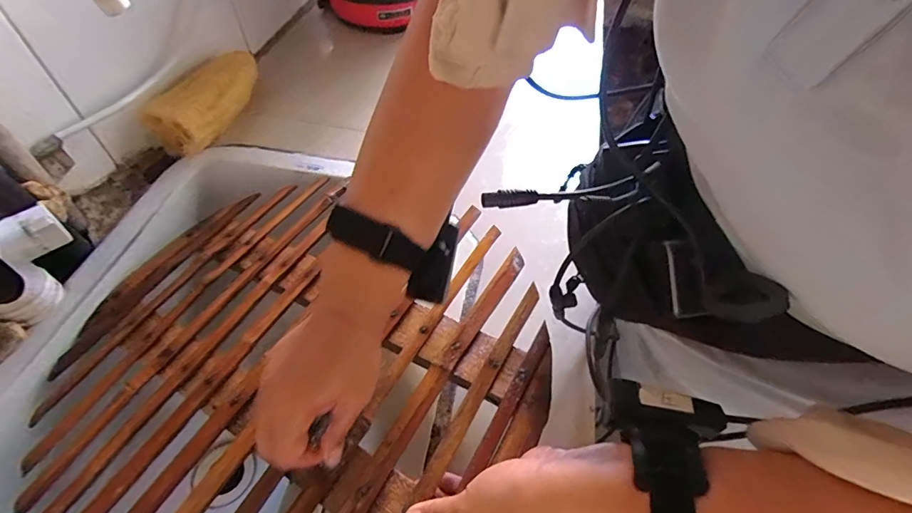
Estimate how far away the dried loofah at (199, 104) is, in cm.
62.1
